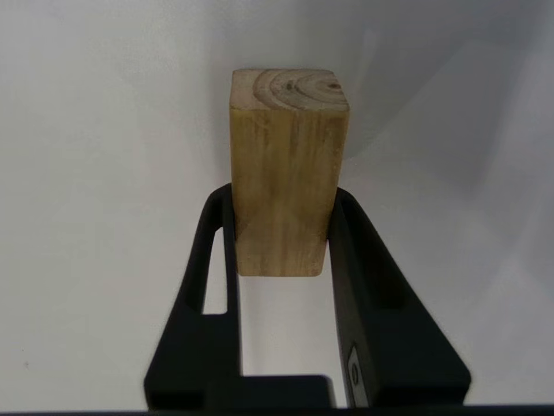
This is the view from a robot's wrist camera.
How much is the width of the arched building block @ column 288, row 168 (cm)?
Answer: 2.8
Report the depth value at the arched building block @ column 288, row 168. Report lengths in cm.
Answer: 9.4
How long is the arched building block @ column 288, row 168 from one end to the other (cm)?
Answer: 6.3
